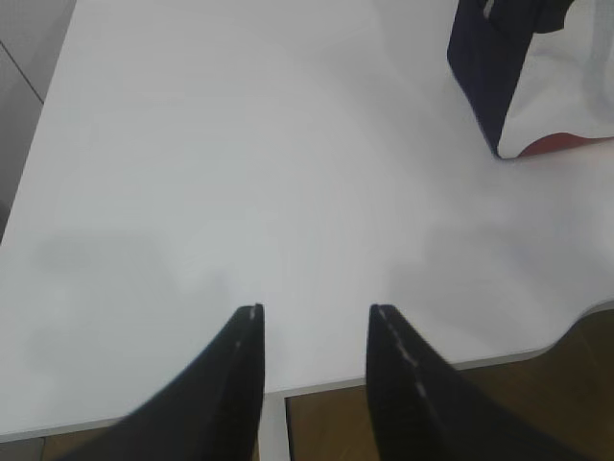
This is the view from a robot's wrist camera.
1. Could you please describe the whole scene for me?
The view looks down on a white table that fills most of the frame and is largely empty. An object with dark and white surfaces and a bit of reddish colour is partly visible at the top right. Two dark gripper fingers point up from the bottom, where a brownish floor shows beyond the table's edge.
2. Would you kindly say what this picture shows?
A mostly bare white tabletop is seen from above, with two dark gripper fingers at the bottom edge and a dark and white object in the top right corner.
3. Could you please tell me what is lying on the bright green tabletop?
The tabletop is white, not green.
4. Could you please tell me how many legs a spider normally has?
Eight legs.
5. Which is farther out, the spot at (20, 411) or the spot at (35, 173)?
the spot at (35, 173)
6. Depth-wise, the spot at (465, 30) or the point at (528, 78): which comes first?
the point at (528, 78)
